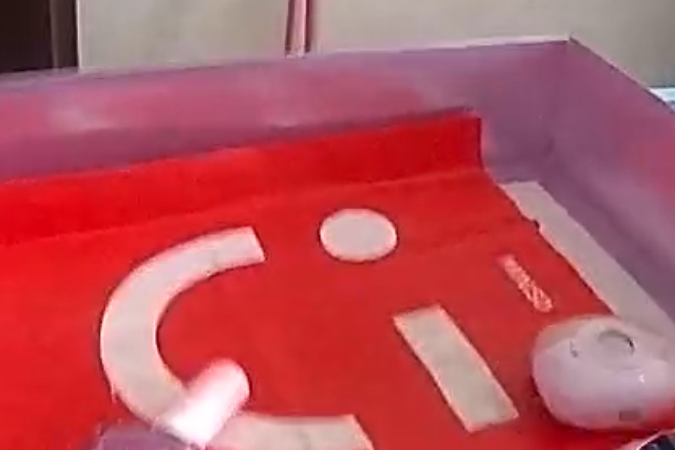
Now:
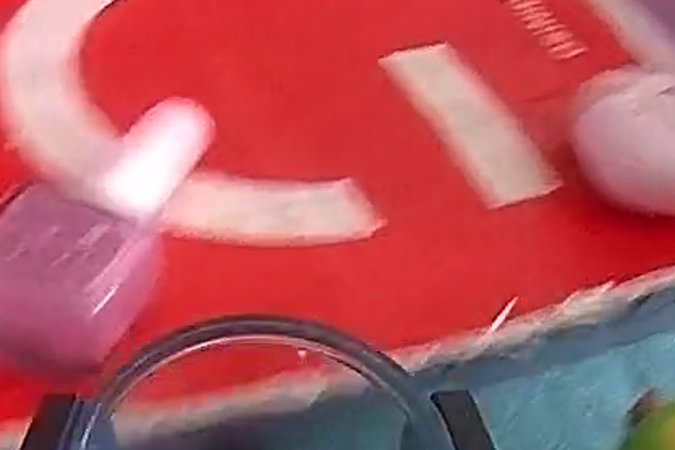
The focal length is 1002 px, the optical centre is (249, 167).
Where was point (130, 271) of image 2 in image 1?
out of view
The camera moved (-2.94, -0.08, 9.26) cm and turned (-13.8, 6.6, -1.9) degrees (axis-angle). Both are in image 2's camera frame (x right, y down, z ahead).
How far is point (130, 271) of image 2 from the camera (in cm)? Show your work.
Match in image 1: out of view, so can't triangulate
Estimated depth ~ 18.9 cm
